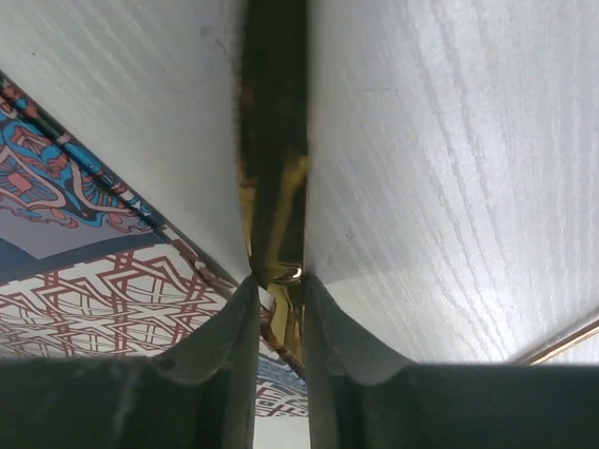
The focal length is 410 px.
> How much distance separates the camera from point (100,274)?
0.148 m.
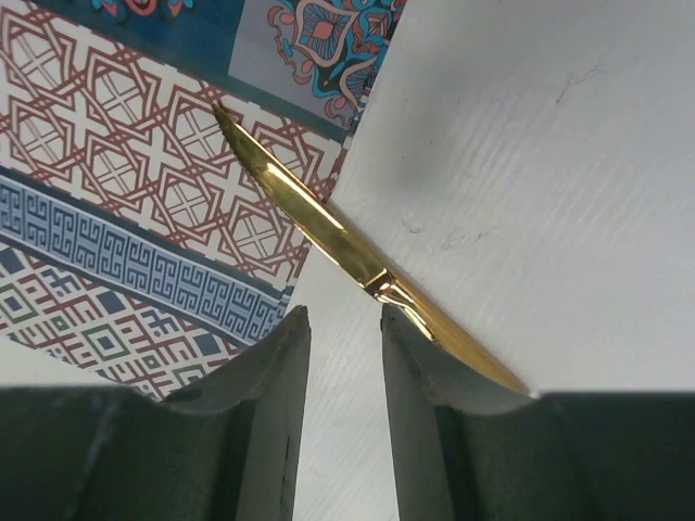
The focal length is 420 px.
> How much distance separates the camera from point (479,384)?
0.082 m.
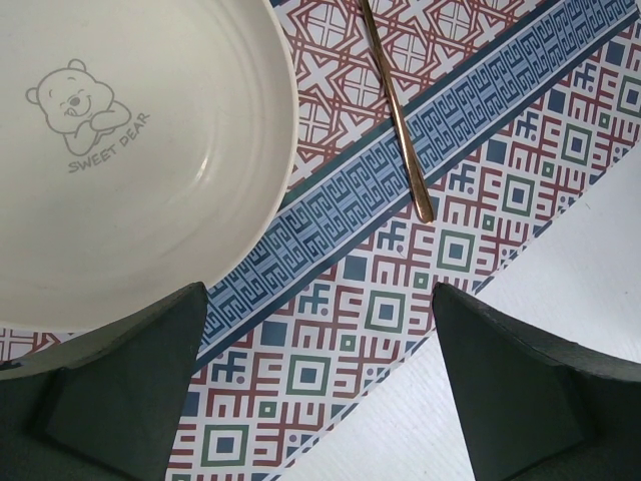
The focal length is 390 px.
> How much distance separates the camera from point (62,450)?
0.069 m.
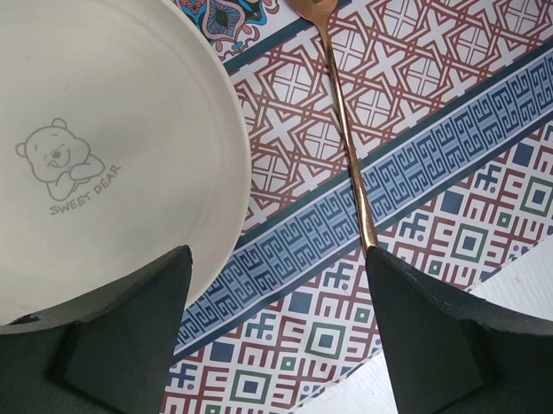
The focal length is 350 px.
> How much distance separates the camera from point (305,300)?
0.236 m.
